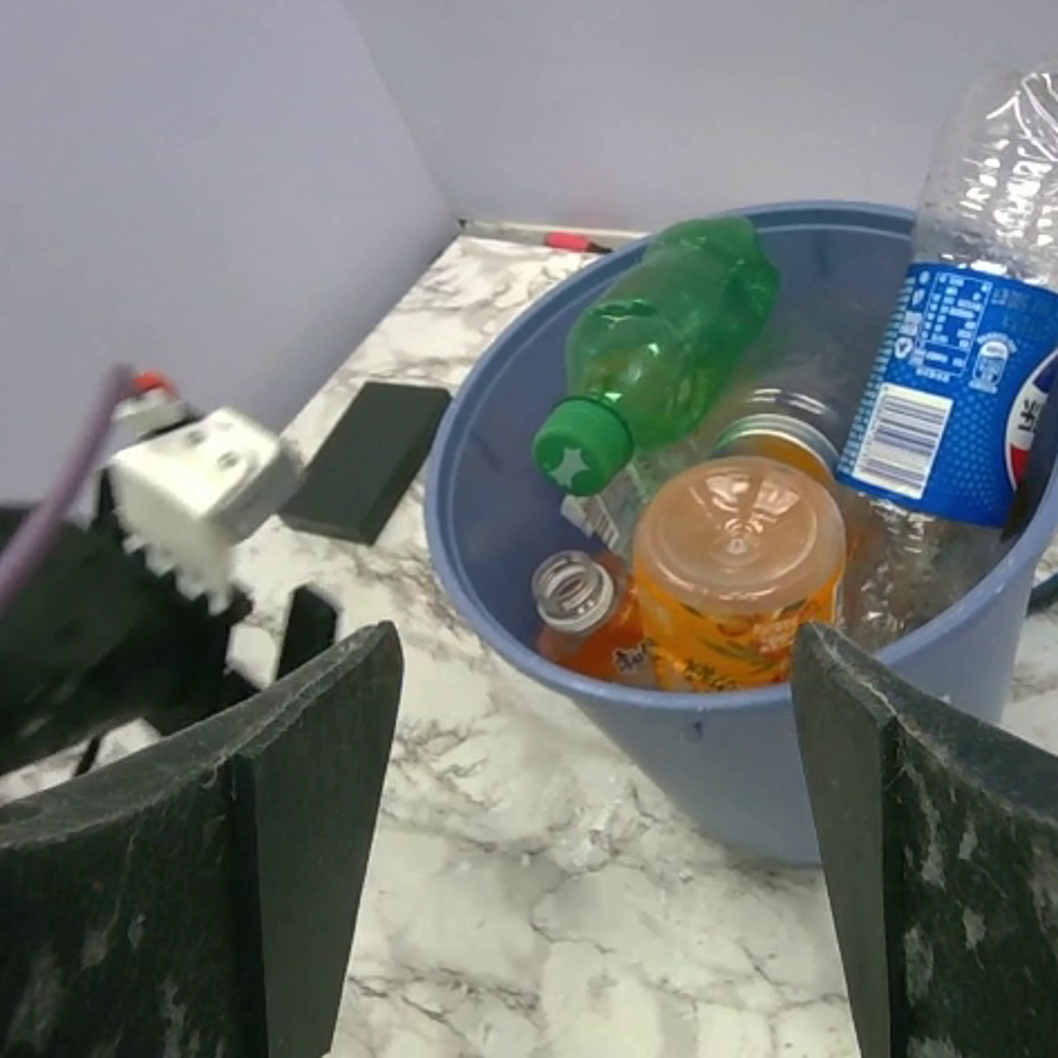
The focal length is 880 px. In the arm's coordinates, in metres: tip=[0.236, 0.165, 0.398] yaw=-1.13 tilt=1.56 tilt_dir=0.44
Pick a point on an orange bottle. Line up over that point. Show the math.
Orange bottle: pixel (737, 555)
Going straight down, the gripper lands at: (841, 1037)
Error right in the picture ≈ 0.016 m (as if seen from straight overhead; perspective puts the point's pixel left of the landing spot)
Error up in the picture ≈ 0.072 m
Picture right, in the arm's axes = (cos(yaw), sin(yaw)) = (cos(-1.13), sin(-1.13)) = (0.427, -0.904)
Picture up, in the arm's axes = (-sin(yaw), cos(yaw)) = (0.904, 0.427)
Move = error right × picture right + error up × picture up = 0.016 × (0.427, -0.904) + 0.072 × (0.904, 0.427) = (0.072, 0.016) m
New position = tip + move = (0.236, 0.165) + (0.072, 0.016) = (0.308, 0.181) m
Length of the move = √(0.072² + 0.016²) = 0.074 m
Lined up before moving (within 0.02 m)? 0.074 ≥ 0.02, so no
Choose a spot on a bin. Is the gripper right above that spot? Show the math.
Bin: pixel (687, 748)
Going straight down, the gripper lands at: (841, 1037)
Error right in the picture ≈ -0.019 m
Error up in the picture ≈ 0.054 m
Picture right, in the arm's axes = (cos(yaw), sin(yaw)) = (cos(-1.13), sin(-1.13)) = (0.427, -0.904)
Picture up, in the arm's axes = (-sin(yaw), cos(yaw)) = (0.904, 0.427)
Move = error right × picture right + error up × picture up = -0.019 × (0.427, -0.904) + 0.054 × (0.904, 0.427) = (0.041, 0.040) m
New position = tip + move = (0.236, 0.165) + (0.041, 0.040) = (0.277, 0.205) m
Length of the move = √(0.041² + 0.040²) = 0.057 m
Lined up (within 0.02 m)? 0.057 ≥ 0.02, so no
